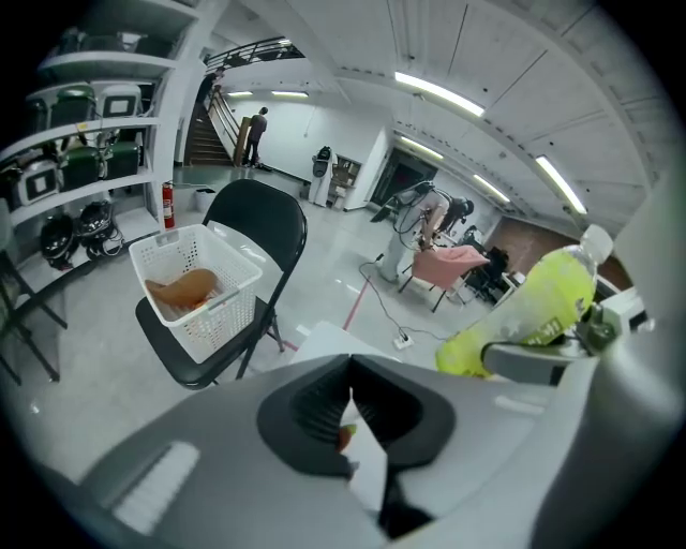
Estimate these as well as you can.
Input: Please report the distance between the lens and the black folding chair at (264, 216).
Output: 45.6cm.
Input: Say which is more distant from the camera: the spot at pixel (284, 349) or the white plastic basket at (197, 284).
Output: The spot at pixel (284, 349).
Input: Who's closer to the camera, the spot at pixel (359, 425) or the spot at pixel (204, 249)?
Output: The spot at pixel (359, 425).
